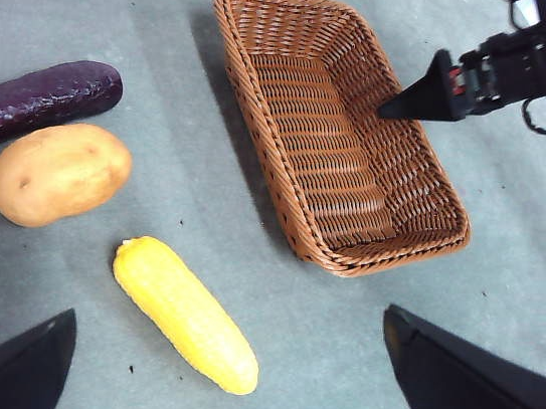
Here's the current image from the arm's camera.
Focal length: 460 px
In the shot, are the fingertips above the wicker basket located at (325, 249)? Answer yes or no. no
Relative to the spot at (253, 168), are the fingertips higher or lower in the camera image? lower
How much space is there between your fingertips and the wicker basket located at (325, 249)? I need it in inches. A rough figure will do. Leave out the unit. 9
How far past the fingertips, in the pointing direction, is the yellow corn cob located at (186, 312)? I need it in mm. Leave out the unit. 150
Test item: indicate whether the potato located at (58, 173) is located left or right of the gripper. left
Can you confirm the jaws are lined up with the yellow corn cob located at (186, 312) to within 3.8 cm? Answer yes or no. no
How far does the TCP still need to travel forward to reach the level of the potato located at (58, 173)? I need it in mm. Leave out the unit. 170
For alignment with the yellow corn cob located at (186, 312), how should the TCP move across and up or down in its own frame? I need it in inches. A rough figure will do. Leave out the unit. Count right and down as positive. -1, 3
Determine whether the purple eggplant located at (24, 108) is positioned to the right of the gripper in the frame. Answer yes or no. no
